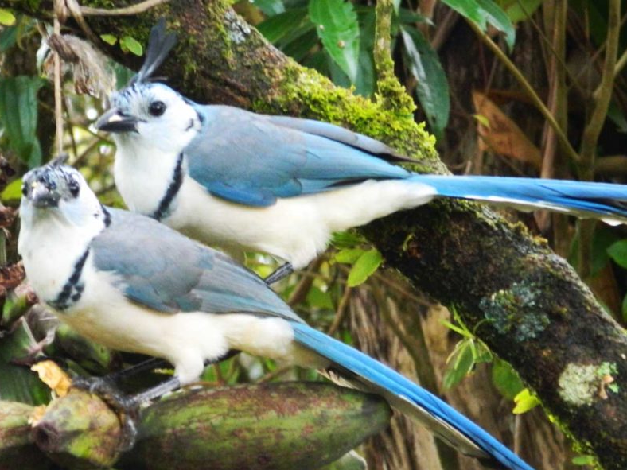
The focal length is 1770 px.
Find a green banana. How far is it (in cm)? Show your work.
Location: (252, 433)
Edges: (122, 457), (388, 414)
Size in the image = √((388 - 122)² + (457 - 414)²) = 269 px
Physical size ≈ 17.0 cm
Distance from the camera = focal length × physical size / size in the image = 1770 × 17.0 / 269 = 111.9 cm
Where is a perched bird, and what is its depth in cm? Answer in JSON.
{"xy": [301, 172], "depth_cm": 141.7}
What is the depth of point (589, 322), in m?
1.288
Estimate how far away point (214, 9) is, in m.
1.340
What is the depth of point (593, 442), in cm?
128.1
